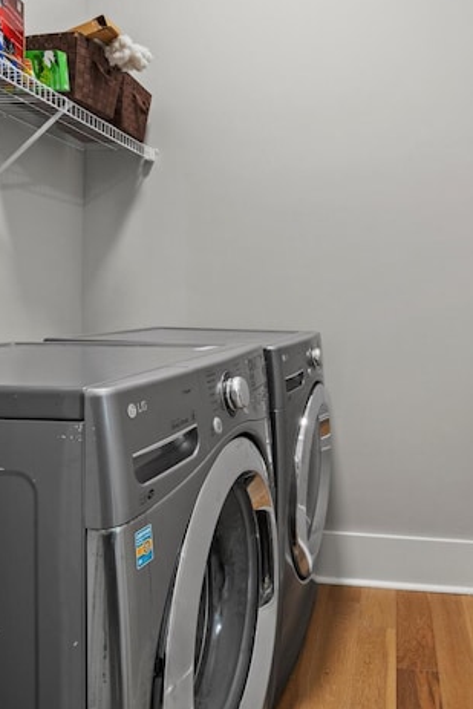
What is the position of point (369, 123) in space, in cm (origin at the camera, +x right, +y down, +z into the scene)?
(45, -78, 224)

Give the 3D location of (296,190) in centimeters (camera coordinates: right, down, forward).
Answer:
(21, -57, 232)

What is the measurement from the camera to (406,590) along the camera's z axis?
7.64ft

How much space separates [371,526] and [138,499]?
1.72m

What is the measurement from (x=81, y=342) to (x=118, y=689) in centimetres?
94

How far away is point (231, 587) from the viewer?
127 cm

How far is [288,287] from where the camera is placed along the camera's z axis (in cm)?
236

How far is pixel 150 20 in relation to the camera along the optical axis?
94.9 inches

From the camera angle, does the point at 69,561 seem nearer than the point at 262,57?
Yes

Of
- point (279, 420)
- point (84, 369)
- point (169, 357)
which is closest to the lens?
point (84, 369)

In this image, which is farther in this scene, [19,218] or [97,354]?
[19,218]

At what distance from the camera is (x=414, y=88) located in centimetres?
219

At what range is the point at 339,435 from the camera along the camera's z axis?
236 centimetres

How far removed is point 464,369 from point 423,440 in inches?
10.8

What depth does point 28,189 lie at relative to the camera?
2.14 meters

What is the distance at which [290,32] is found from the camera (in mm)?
2279

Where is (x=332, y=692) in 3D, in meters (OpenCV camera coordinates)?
(0.24, 0.82, 1.75)

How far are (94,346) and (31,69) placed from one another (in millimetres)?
844

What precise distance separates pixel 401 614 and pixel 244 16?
2035mm

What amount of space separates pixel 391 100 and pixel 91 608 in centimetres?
194

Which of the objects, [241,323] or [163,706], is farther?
[241,323]

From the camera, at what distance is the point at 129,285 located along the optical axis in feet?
8.23

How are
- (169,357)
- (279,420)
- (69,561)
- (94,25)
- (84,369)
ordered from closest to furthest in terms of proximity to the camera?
1. (69,561)
2. (84,369)
3. (169,357)
4. (279,420)
5. (94,25)
